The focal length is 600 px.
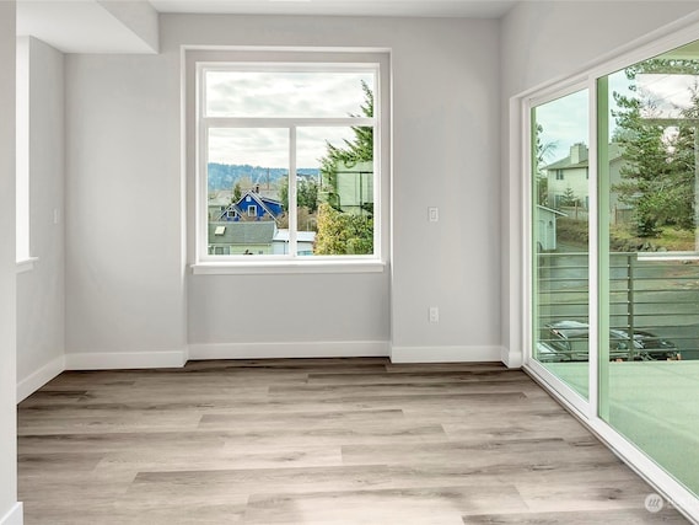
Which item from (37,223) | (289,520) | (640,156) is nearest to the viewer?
(289,520)

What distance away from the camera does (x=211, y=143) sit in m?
4.75

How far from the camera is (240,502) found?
2437 millimetres

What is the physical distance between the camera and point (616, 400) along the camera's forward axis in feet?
9.89

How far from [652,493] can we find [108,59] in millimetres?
4290

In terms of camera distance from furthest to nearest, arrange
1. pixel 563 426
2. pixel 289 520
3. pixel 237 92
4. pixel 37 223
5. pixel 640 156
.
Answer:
pixel 237 92 > pixel 37 223 > pixel 563 426 > pixel 640 156 > pixel 289 520

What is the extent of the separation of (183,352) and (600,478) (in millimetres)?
3055

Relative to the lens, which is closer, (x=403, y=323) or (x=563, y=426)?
(x=563, y=426)

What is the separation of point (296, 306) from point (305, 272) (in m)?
0.28

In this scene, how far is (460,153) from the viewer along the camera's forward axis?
15.0 ft

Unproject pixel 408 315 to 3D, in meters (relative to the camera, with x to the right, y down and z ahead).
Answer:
(0.45, 0.41, 4.63)

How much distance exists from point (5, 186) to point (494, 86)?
140 inches

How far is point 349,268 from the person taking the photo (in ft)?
15.6

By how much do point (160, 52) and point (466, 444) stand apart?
135 inches

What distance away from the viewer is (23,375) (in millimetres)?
3815

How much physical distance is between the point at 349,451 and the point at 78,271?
2.66 metres

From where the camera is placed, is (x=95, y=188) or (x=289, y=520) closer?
(x=289, y=520)

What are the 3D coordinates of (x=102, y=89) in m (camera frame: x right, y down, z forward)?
(-1.80, -1.26, 4.37)

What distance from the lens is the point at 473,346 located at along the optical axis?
468 cm

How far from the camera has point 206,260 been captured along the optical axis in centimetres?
478

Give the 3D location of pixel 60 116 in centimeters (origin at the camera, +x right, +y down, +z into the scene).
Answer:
(-208, -105, 430)

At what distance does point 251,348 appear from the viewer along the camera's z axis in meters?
4.73

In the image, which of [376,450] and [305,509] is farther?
[376,450]
